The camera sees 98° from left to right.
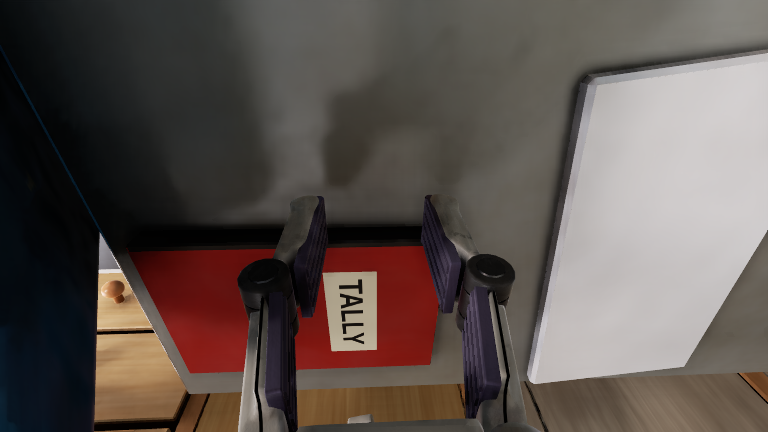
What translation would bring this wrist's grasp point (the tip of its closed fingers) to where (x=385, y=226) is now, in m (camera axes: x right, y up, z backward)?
(0.004, 0.003, -0.052)

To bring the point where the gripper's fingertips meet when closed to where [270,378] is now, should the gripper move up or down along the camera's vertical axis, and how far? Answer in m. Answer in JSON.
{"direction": "down", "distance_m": 0.026}

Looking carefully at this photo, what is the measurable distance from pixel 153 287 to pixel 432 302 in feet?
0.520

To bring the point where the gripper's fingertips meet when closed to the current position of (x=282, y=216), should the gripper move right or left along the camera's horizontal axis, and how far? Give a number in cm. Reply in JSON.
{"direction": "left", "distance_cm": 5.1}

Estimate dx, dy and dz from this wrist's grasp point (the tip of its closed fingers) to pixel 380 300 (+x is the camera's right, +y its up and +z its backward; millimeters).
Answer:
(1, -41, -65)

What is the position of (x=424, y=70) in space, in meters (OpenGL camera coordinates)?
(0.017, 0.062, -0.145)

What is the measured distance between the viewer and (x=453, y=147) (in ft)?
0.539

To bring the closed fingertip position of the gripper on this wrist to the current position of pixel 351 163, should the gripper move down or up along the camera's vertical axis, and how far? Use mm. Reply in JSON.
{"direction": "up", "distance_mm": 35}

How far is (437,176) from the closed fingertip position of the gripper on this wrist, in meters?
0.056

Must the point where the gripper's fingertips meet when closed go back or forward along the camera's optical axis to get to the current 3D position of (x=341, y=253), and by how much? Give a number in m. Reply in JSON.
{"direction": "forward", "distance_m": 0.044}

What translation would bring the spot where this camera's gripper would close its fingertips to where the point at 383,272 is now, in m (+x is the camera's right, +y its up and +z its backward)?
(0.003, -0.023, -0.053)

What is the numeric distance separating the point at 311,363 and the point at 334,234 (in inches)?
4.20

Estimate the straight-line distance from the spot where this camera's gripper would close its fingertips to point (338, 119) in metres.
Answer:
0.059

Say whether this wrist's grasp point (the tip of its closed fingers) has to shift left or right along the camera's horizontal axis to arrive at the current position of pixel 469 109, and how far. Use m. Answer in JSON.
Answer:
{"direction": "right", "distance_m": 0.042}

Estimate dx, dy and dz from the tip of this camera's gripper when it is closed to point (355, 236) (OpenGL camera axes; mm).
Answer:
(-12, -2, -44)

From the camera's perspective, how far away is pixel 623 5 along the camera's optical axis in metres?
0.135

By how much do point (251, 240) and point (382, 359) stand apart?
124 millimetres

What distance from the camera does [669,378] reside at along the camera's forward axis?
2.689ft

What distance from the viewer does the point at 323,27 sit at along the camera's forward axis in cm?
13.4

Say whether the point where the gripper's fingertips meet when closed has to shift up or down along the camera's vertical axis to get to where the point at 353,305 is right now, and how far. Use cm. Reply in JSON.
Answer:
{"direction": "down", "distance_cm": 4.5}
